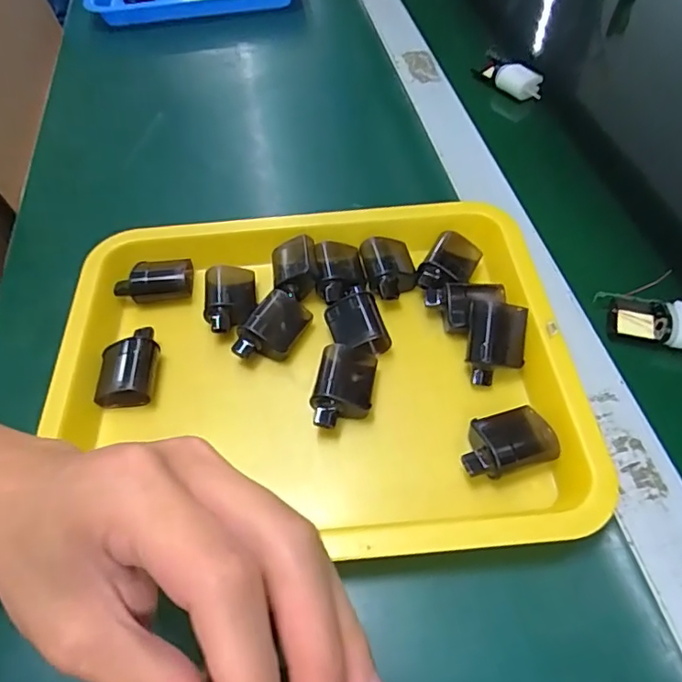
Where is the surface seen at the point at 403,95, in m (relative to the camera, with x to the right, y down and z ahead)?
(0.069, -0.269, 0.584)

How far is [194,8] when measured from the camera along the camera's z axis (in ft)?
2.303

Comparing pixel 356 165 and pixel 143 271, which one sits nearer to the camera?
pixel 143 271

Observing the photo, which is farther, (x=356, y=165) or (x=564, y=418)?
(x=356, y=165)

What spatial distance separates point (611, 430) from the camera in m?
0.341

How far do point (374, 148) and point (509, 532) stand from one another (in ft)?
1.542

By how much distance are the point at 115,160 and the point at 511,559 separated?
51.1 cm

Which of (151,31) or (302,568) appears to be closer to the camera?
(302,568)

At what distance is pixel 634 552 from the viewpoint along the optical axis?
29.9 cm

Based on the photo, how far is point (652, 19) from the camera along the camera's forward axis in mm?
1286

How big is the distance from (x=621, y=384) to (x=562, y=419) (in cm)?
5.5

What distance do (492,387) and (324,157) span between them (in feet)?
1.154

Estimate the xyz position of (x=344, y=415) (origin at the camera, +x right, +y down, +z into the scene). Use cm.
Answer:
(0.2, 4.8, 34.1)

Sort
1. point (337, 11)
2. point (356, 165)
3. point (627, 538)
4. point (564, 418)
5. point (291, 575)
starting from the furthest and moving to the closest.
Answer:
point (337, 11) > point (356, 165) > point (564, 418) > point (627, 538) > point (291, 575)

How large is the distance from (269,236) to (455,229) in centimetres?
14.6

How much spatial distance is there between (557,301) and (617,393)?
0.076 metres

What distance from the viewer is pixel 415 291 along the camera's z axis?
1.350 feet

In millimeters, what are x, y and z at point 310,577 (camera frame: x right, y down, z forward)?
(-8, 61, 137)

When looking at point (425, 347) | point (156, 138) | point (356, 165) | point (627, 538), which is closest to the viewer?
point (627, 538)

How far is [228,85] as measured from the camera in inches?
23.53

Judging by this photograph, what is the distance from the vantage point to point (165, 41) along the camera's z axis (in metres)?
0.701

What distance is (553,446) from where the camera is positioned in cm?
31.5

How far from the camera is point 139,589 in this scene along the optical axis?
0.152 metres
